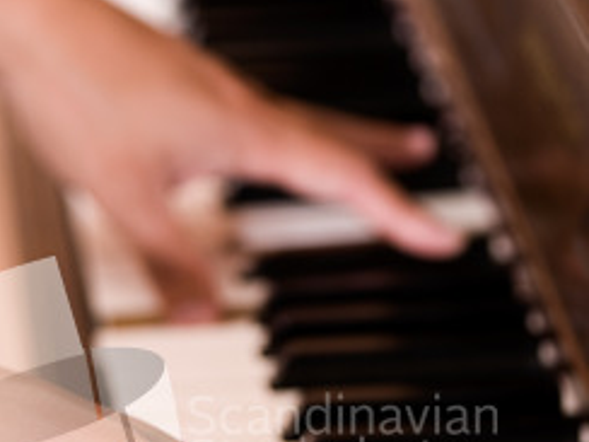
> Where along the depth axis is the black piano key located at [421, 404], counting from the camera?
approx. 24.3 inches
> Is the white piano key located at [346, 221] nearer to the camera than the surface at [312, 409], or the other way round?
the surface at [312, 409]
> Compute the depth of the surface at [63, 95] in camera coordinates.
approx. 26.1 inches
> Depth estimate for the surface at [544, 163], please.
approx. 25.5 inches
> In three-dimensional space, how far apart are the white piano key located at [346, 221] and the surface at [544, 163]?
approx. 3.3 inches
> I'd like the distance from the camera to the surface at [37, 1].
approx. 25.9 inches
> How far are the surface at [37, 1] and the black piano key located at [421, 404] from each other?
approx. 7.2 inches
